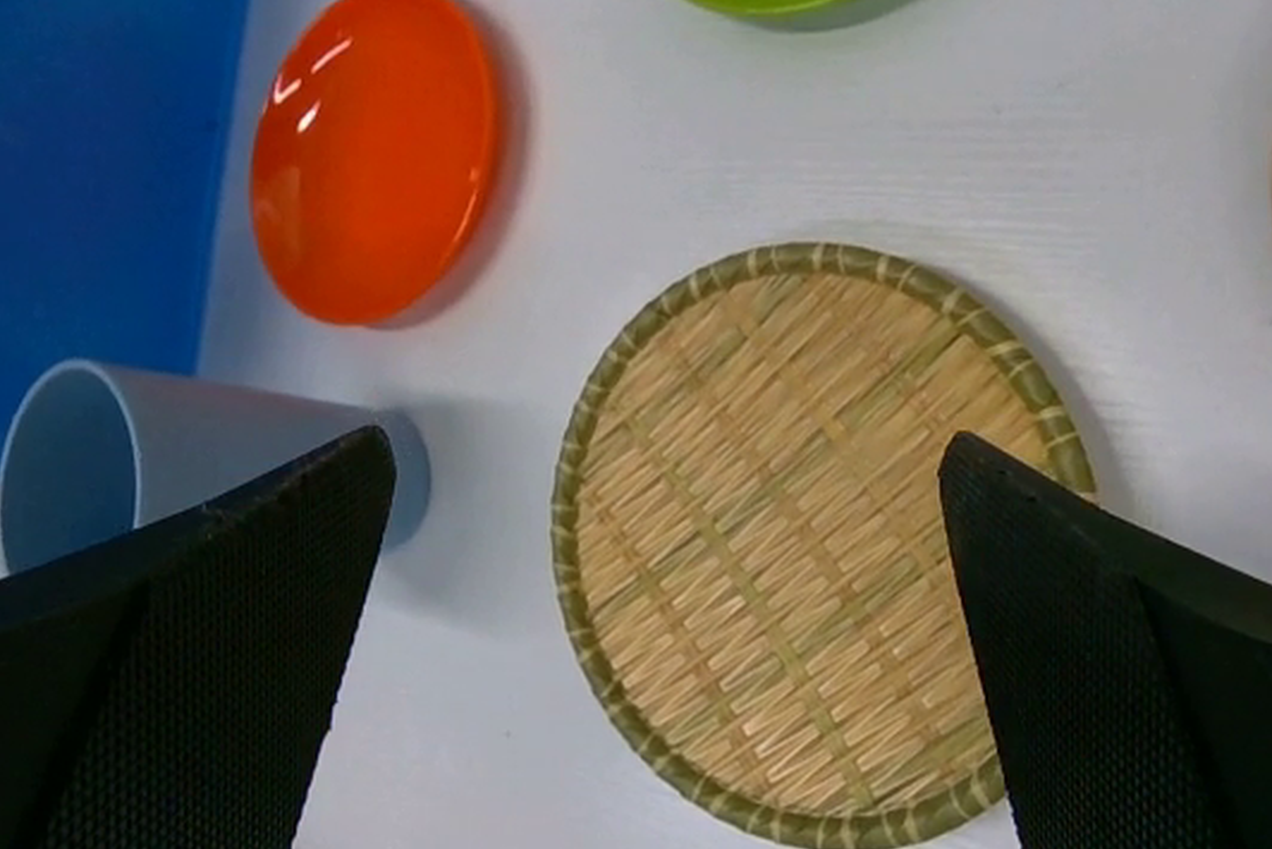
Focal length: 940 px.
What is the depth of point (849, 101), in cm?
30.7
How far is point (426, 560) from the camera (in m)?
0.383
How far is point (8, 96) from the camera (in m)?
0.372
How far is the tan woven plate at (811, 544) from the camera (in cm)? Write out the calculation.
Physical size ≈ 17.6 cm
Edges: (724, 818), (890, 257)
Apparent size = √((890 - 724)² + (818 - 257)²) = 585 px
Depth = focal length · physical size / apparent size = 940 · 17.6 / 585 = 28.3 cm
